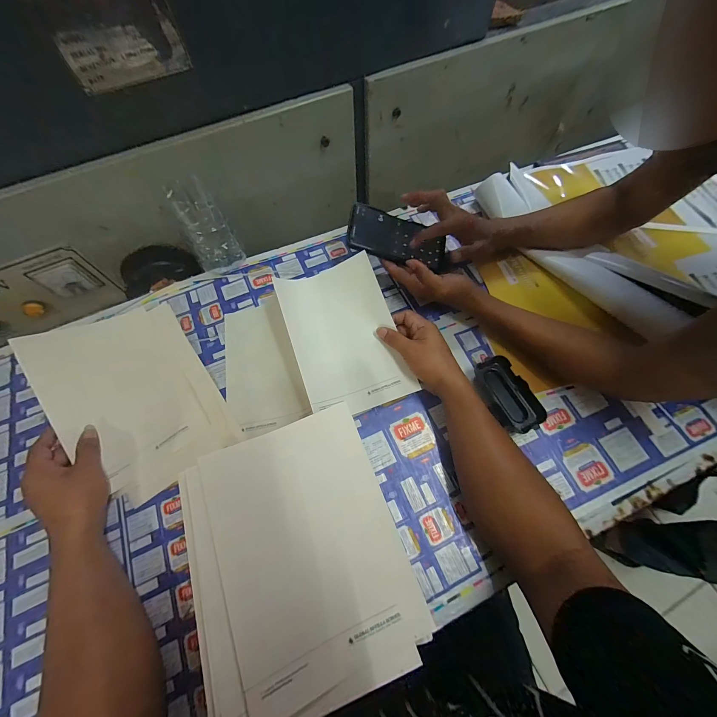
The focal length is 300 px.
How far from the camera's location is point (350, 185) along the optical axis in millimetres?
608

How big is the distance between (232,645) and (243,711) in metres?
0.042

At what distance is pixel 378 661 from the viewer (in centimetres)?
25.5

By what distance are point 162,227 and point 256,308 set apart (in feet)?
0.664

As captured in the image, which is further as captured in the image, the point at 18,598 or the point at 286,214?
the point at 286,214

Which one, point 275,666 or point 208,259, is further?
point 208,259

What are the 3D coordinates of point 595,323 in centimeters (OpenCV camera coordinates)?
(37.6, -5.6, 48.1)

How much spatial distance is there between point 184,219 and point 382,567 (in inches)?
20.63

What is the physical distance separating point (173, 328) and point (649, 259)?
0.801m

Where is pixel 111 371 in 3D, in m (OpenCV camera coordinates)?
(-0.348, 0.018, 0.427)

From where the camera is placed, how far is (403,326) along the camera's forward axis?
1.434 ft

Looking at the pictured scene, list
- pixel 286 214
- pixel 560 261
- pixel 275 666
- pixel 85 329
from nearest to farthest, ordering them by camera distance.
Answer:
pixel 275 666
pixel 85 329
pixel 560 261
pixel 286 214

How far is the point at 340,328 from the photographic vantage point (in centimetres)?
43.5

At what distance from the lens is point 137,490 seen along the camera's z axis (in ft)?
1.288

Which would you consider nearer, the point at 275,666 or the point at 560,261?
the point at 275,666

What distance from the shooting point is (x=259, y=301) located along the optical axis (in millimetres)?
510

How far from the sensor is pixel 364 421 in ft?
1.422

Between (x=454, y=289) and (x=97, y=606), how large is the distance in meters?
0.542

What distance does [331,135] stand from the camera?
1.709 ft

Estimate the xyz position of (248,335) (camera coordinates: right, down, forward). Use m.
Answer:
(-0.175, -0.037, 0.482)

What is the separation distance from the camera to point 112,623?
0.301 m

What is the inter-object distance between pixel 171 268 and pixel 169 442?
319 millimetres

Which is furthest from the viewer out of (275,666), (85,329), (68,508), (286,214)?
(286,214)
